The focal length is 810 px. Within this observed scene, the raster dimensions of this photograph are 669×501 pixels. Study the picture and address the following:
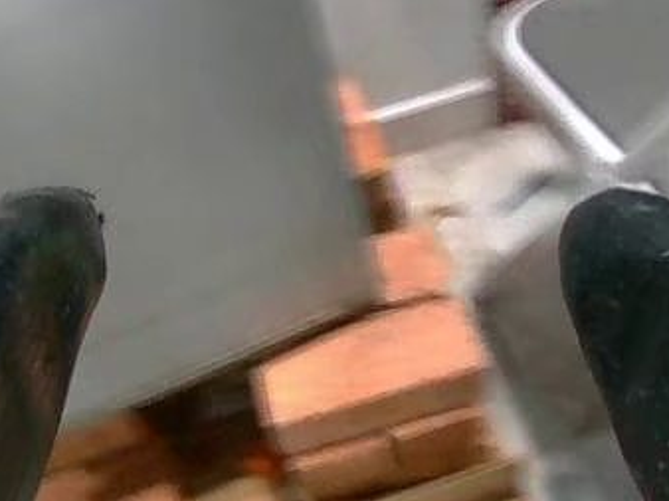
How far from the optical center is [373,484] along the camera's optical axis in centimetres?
83.4

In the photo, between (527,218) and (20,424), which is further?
(527,218)

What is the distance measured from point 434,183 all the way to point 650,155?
0.668 meters

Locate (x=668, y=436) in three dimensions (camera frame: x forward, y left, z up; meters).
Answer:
(0.082, -0.032, -0.018)

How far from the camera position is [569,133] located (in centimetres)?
59.9

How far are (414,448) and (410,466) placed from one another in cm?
2.8

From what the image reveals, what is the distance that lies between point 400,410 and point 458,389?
57mm

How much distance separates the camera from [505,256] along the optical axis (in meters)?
1.031

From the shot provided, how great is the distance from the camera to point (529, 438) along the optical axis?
88.4cm

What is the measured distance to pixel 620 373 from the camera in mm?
91

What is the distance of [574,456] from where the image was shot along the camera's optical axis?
86.2cm

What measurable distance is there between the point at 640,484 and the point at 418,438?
72.6 cm

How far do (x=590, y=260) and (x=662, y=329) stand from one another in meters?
0.017

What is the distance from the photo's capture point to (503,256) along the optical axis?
3.385ft

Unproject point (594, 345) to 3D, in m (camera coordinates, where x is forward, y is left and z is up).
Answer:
(0.098, -0.030, -0.011)

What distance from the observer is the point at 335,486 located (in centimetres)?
82.3

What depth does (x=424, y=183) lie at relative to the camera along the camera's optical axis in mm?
1147

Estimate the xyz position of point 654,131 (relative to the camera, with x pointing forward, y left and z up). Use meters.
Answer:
(0.465, -0.181, 0.068)

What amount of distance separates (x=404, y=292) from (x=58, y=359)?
2.394 ft
